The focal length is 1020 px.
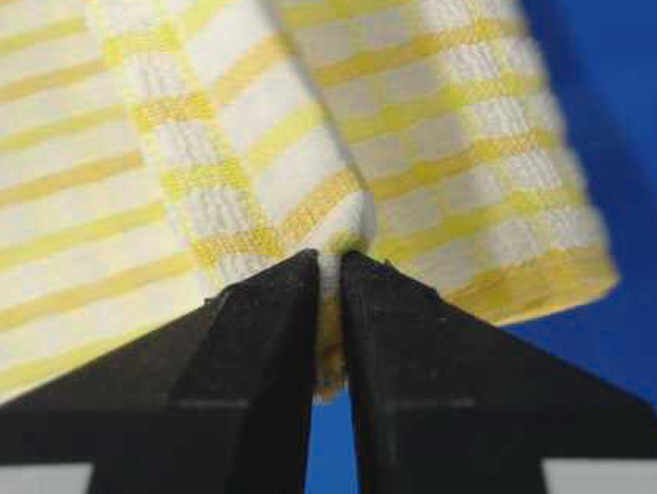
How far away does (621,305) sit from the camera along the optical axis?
224mm

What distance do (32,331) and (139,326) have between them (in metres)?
0.024

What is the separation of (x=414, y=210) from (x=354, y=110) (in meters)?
0.027

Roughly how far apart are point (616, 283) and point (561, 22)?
6.2 cm

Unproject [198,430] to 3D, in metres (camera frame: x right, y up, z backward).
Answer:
(-0.010, -0.014, -0.081)

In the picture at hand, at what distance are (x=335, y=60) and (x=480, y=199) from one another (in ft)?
0.151

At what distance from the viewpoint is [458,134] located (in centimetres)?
22.7

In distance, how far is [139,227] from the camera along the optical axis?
226mm

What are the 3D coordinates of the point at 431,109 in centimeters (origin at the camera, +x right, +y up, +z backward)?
(2.3, 3.1, -22.9)

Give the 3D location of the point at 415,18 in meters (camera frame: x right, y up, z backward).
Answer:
(0.020, 0.052, -0.234)

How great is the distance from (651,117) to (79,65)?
5.15 inches

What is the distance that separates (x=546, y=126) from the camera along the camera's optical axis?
22.5 centimetres

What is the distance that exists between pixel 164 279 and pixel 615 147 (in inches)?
4.13

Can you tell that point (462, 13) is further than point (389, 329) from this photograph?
Yes

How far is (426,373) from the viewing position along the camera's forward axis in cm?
9.4

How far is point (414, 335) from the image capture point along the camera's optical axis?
0.108 m

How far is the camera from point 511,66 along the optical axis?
22.8cm

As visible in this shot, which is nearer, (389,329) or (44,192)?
(389,329)

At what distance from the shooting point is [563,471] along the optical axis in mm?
76

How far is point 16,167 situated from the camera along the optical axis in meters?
0.231

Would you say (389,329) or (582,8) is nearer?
(389,329)
